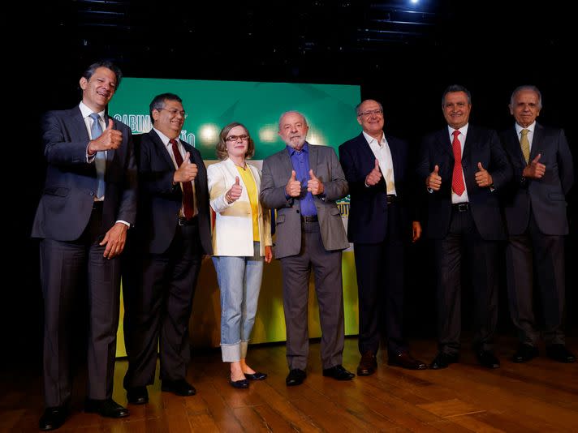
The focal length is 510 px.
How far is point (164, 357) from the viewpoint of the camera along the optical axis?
3162 mm

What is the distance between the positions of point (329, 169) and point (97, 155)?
57.2 inches

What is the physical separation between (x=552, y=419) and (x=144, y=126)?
3781 millimetres

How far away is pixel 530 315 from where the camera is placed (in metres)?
3.68

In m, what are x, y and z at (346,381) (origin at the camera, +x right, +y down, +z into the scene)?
(0.36, 1.03, 3.17)

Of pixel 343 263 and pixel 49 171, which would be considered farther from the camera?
pixel 343 263

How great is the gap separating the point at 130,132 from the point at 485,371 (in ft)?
8.71

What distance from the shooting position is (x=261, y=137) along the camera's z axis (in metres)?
4.82

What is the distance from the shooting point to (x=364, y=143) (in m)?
3.59

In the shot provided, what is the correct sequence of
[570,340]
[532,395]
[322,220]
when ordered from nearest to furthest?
[532,395] < [322,220] < [570,340]

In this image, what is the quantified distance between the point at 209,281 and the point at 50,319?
210 cm

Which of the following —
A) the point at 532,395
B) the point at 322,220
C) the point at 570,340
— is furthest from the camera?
the point at 570,340

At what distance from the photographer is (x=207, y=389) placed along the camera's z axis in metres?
3.17

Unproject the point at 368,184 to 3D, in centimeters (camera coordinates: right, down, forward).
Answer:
(52, -21, 330)

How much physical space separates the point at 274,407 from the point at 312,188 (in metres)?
1.28

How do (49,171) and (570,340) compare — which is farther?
(570,340)

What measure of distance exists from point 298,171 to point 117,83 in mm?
1239

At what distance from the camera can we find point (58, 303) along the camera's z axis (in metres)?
2.59

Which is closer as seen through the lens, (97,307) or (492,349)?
(97,307)

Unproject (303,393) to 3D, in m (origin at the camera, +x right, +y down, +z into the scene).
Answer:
(0.08, 1.02, 2.93)

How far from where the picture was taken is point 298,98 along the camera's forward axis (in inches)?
194

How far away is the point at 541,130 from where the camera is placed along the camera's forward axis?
379 centimetres

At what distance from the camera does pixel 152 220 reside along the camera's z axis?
3032 mm
